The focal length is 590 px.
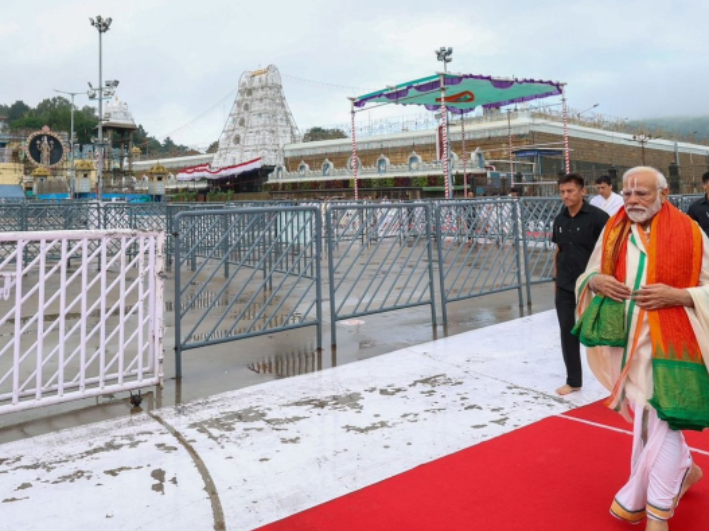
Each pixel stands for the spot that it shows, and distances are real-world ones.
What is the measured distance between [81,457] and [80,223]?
12.1 metres

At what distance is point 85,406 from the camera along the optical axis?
13.9 feet

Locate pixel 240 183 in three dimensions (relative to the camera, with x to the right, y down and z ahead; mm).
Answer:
(-10785, -7747, 56118)

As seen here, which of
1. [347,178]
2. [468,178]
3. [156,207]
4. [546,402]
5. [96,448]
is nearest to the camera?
[96,448]

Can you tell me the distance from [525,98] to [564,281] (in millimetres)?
21708

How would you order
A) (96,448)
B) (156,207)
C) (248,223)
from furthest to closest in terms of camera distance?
(156,207)
(248,223)
(96,448)

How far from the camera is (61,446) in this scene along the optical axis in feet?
11.5

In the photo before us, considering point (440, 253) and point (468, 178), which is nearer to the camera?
point (440, 253)

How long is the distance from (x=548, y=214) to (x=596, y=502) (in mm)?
6895

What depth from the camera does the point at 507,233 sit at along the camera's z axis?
26.4 ft

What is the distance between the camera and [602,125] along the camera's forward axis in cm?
4277

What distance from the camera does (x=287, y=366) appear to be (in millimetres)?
5217

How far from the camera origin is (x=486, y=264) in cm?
788

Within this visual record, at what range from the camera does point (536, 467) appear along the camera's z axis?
10.2ft

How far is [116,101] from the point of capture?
77554mm

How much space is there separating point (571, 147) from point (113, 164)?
187ft

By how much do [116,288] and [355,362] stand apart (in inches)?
239

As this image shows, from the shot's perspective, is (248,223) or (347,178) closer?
(248,223)

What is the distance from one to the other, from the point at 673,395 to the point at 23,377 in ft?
15.7

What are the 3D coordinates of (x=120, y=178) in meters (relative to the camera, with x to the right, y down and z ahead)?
(-27.65, -10.33, 70.53)

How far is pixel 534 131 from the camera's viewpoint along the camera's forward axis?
123 feet

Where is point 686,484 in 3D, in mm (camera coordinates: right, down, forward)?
(1516, 1001, 2652)

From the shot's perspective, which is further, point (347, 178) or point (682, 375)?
point (347, 178)
